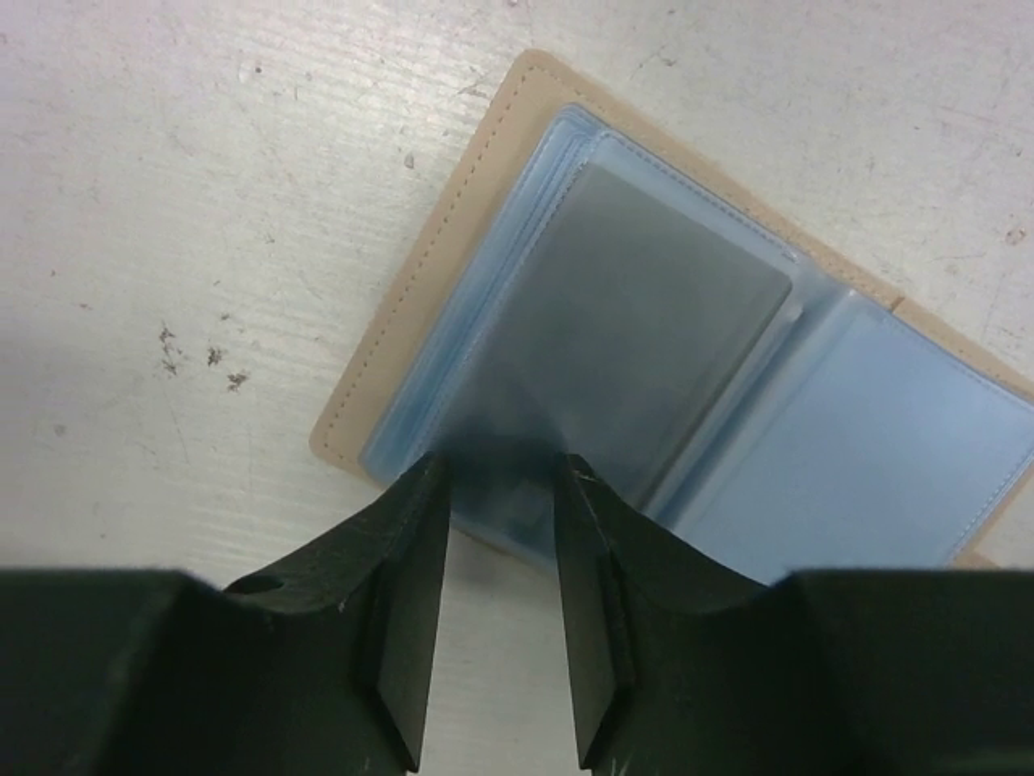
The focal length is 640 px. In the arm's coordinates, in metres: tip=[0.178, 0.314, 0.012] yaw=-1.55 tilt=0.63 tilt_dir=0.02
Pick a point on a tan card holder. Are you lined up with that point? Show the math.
Tan card holder: at (695, 356)
Spot straight below the gripper: (501, 461)
Gap right in the picture ≈ 0.044 m
Gap up in the picture ≈ 0.026 m
Picture right, in the arm's axes = (cos(yaw), sin(yaw)) = (cos(-1.55), sin(-1.55)) = (0.021, -1.000)
Picture up, in the arm's axes = (-sin(yaw), cos(yaw)) = (1.000, 0.021)
Move = gap right * picture right + gap up * picture up = 0.044 * (0.021, -1.000) + 0.026 * (1.000, 0.021) = (0.027, -0.043) m
Goal = tip + move = (0.178, 0.314) + (0.027, -0.043) = (0.205, 0.271) m
Distance to move = sqrt(0.027^2 + (-0.043)^2) = 0.051 m
Lined up (within 0.02 m)? 0.051 >= 0.02, so no
